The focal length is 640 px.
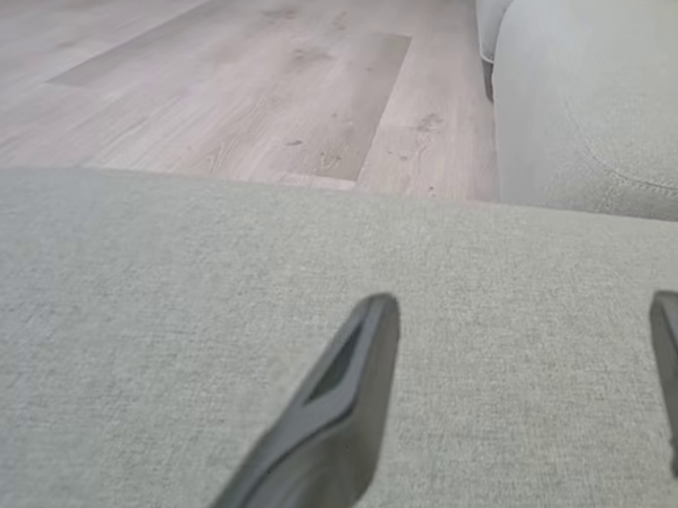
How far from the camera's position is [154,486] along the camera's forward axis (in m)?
0.20

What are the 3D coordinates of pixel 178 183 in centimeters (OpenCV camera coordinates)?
(-9.0, -4.1, 41.2)

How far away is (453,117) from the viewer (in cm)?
158.1

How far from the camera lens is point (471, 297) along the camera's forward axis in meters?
0.28

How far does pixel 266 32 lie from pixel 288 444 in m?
2.19

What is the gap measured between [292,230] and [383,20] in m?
2.27

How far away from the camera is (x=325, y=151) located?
1.36m

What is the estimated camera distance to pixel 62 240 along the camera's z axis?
33.9cm

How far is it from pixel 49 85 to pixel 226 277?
1456mm

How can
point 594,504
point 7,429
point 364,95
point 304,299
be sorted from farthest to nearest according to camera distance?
point 364,95
point 304,299
point 7,429
point 594,504

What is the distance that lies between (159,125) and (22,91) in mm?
334

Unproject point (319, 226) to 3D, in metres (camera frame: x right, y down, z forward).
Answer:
(-0.009, -0.014, 0.353)

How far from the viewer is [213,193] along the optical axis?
0.40 metres

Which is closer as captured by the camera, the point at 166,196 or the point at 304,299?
the point at 304,299

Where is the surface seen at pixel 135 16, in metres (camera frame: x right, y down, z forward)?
(-0.596, -0.724, 2.185)

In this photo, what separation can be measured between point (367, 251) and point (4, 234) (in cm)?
16.6

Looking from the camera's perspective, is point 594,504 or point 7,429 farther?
point 7,429

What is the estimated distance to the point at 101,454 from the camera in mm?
217

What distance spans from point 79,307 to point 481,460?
171 millimetres

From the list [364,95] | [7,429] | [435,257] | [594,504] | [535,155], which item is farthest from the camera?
[364,95]

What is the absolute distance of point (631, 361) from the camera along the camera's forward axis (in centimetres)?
23.9

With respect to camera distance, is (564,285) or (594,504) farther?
(564,285)

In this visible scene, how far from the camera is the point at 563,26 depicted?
0.99 meters
